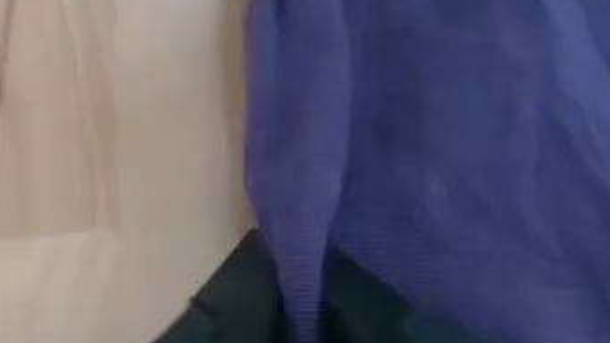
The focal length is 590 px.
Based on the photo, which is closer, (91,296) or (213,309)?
(213,309)

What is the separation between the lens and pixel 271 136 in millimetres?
118

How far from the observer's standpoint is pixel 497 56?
13.8 centimetres

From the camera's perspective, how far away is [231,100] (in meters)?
0.13

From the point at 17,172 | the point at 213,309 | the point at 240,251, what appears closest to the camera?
the point at 213,309

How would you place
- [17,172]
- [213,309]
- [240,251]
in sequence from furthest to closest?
[17,172] > [240,251] > [213,309]

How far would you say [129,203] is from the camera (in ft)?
0.37

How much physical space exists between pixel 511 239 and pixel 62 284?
0.09 meters

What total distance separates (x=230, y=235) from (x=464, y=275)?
0.05 meters

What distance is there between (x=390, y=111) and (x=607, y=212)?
4.7 centimetres

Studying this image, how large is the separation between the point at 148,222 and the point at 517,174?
0.249 ft

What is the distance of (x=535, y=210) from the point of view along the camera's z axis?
0.12 metres

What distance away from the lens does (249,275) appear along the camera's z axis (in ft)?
0.28

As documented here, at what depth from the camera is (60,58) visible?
12.7 cm

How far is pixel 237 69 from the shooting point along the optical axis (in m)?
0.13

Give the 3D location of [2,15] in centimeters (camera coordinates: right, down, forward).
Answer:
(-7.2, -3.7, 13.0)

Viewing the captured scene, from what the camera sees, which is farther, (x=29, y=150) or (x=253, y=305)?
(x=29, y=150)

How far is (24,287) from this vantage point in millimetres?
103

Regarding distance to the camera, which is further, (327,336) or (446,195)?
(446,195)

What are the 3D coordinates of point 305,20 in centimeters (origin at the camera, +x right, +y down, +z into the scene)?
(0.0, -3.3, 12.8)

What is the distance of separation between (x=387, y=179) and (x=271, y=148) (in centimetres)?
2.6

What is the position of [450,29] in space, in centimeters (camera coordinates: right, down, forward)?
(3.3, -3.3, 14.1)

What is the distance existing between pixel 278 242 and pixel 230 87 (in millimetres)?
44
